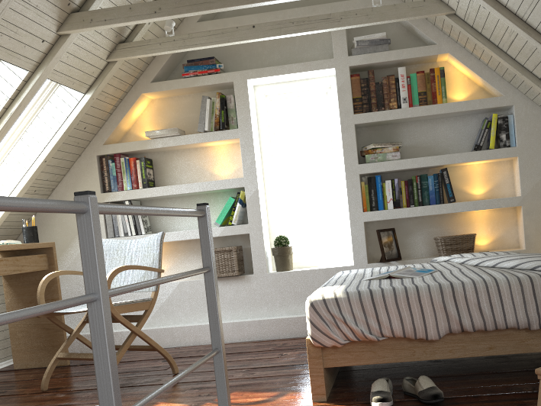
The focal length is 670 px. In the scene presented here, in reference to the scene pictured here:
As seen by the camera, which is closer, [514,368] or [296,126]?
[514,368]

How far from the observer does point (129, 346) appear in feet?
11.3

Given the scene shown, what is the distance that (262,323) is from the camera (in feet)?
14.9

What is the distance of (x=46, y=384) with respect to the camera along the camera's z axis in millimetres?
3584

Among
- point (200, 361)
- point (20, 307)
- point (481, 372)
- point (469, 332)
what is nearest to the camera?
point (200, 361)

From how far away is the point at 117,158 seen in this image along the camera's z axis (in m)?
4.87

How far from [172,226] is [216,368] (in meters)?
3.01

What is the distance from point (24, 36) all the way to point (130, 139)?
1572 mm

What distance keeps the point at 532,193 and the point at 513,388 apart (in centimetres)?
204

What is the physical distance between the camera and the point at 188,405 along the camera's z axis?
9.50ft

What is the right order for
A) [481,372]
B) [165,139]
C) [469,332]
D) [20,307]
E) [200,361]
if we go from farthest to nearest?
[165,139]
[20,307]
[481,372]
[469,332]
[200,361]

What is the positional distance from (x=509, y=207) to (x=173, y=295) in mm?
2408

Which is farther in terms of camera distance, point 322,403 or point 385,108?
point 385,108

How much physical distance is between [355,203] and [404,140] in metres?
0.58

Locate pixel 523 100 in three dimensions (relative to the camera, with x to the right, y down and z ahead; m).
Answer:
(1.63, -0.66, 4.34)

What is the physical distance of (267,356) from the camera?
3884 millimetres

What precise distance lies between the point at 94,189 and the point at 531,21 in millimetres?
3072

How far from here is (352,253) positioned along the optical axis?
15.5 ft

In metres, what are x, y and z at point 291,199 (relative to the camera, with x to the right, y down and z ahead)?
(0.16, -0.02, 4.97)

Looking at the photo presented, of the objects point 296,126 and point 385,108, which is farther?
point 296,126

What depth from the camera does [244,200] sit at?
15.5ft

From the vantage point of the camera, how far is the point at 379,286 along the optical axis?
8.99 ft

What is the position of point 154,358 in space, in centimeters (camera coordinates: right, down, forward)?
(-74, 99, 426)
